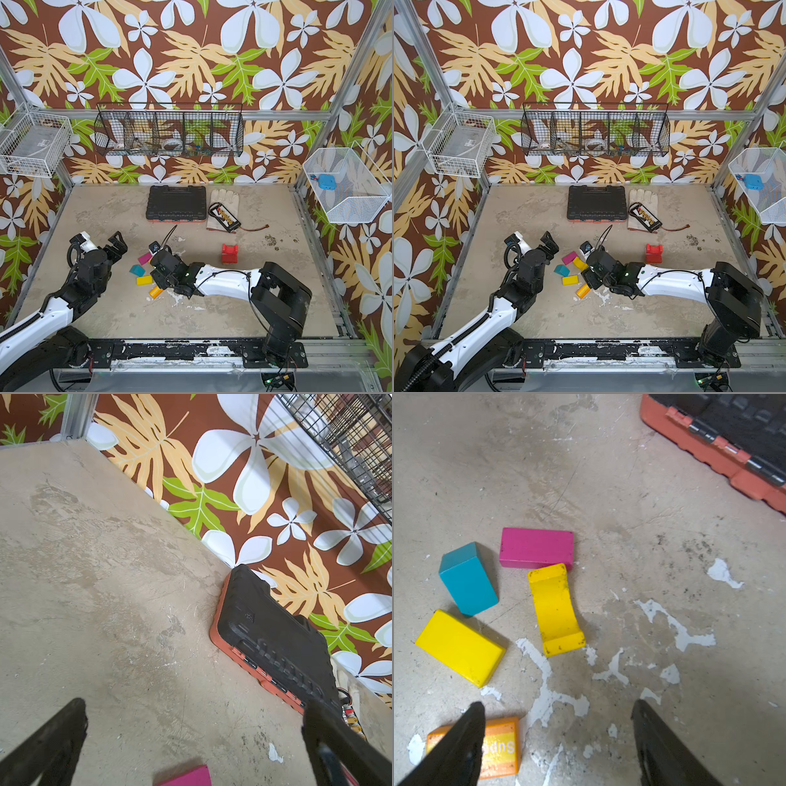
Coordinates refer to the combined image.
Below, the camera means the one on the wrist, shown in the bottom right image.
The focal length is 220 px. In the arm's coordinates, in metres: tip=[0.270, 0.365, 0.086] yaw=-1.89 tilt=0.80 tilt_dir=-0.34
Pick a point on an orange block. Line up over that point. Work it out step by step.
Orange block: at (499, 747)
Spot straight below the gripper: (552, 696)
Offset right in the image ≈ -0.034 m
Offset up in the image ≈ -0.027 m
Image right, in the arm's axes = (cos(yaw), sin(yaw)) = (cos(-1.89), sin(-1.89)) = (-0.314, -0.949)
Image up, in the arm's axes = (-sin(yaw), cos(yaw)) = (0.949, -0.314)
Move = offset right · image right + offset up · image up = -0.034 · (-0.314, -0.949) + (-0.027) · (0.949, -0.314) = (-0.015, 0.041) m
Target = tip + move = (0.270, 0.365) + (-0.015, 0.041) = (0.255, 0.406) m
Distance to move = √((-0.015)² + 0.041²) = 0.044 m
Lined up before the move (within 0.02 m)? 0.044 ≥ 0.02, so no
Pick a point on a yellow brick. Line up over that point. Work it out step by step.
Yellow brick: at (460, 646)
Spot straight below the gripper: (552, 696)
Offset right in the image ≈ -0.066 m
Offset up in the image ≈ 0.032 m
Image right, in the arm's axes = (cos(yaw), sin(yaw)) = (cos(-1.89), sin(-1.89)) = (-0.314, -0.949)
Image up, in the arm's axes = (-sin(yaw), cos(yaw)) = (0.949, -0.314)
Move = offset right · image right + offset up · image up = -0.066 · (-0.314, -0.949) + 0.032 · (0.949, -0.314) = (0.051, 0.053) m
Target = tip + move = (0.270, 0.365) + (0.051, 0.053) = (0.321, 0.418) m
Distance to move = √(0.051² + 0.053²) = 0.074 m
Lined up before the move (within 0.02 m)? 0.074 ≥ 0.02, so no
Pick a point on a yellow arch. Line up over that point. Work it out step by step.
Yellow arch: at (555, 609)
Spot straight below the gripper: (552, 696)
Offset right in the image ≈ 0.002 m
Offset up in the image ≈ 0.058 m
Image right, in the arm's axes = (cos(yaw), sin(yaw)) = (cos(-1.89), sin(-1.89)) = (-0.314, -0.949)
Image up, in the arm's axes = (-sin(yaw), cos(yaw)) = (0.949, -0.314)
Move = offset right · image right + offset up · image up = 0.002 · (-0.314, -0.949) + 0.058 · (0.949, -0.314) = (0.054, -0.020) m
Target = tip + move = (0.270, 0.365) + (0.054, -0.020) = (0.324, 0.345) m
Distance to move = √(0.054² + (-0.020)²) = 0.058 m
Lined up before the move (within 0.02 m)? 0.058 ≥ 0.02, so no
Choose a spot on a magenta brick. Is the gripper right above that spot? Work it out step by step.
Magenta brick: at (536, 547)
Spot straight below the gripper: (552, 696)
Offset right in the image ≈ -0.014 m
Offset up in the image ≈ 0.106 m
Image right, in the arm's axes = (cos(yaw), sin(yaw)) = (cos(-1.89), sin(-1.89)) = (-0.314, -0.949)
Image up, in the arm's axes = (-sin(yaw), cos(yaw)) = (0.949, -0.314)
Move = offset right · image right + offset up · image up = -0.014 · (-0.314, -0.949) + 0.106 · (0.949, -0.314) = (0.105, -0.020) m
Target = tip + move = (0.270, 0.365) + (0.105, -0.020) = (0.375, 0.345) m
Distance to move = √(0.105² + (-0.020)²) = 0.107 m
Lined up (within 0.02 m)? 0.107 ≥ 0.02, so no
